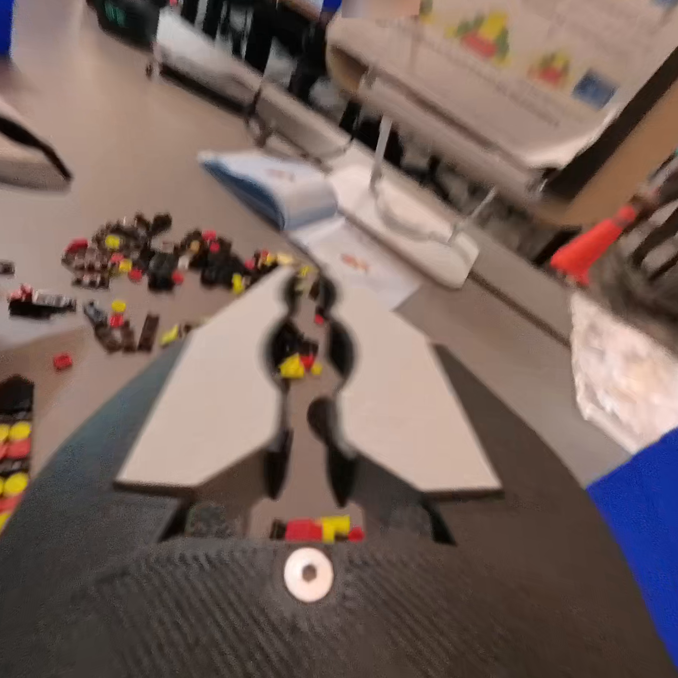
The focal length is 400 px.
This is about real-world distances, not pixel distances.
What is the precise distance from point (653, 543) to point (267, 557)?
12.66 inches

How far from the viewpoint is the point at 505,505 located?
0.067 metres

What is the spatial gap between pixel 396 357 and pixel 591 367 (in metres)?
0.494

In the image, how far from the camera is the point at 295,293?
125 mm

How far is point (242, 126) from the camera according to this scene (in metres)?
0.510

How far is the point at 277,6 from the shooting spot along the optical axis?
5.288 feet

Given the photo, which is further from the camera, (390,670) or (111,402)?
(111,402)

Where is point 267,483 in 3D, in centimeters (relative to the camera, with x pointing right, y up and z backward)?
(-1.4, -2.6, -7.5)

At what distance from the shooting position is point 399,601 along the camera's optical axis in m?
0.052

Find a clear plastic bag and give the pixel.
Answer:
(631, 370)

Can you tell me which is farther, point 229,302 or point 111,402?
point 229,302

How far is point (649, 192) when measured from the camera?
3.119 metres

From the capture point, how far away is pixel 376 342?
0.096 metres

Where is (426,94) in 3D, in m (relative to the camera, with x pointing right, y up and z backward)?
(0.084, 0.242, -0.374)

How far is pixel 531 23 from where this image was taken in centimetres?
35.2

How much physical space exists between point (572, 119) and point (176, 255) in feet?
1.220

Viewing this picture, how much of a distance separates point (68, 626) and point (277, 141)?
0.585m

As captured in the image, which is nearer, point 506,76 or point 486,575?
point 486,575
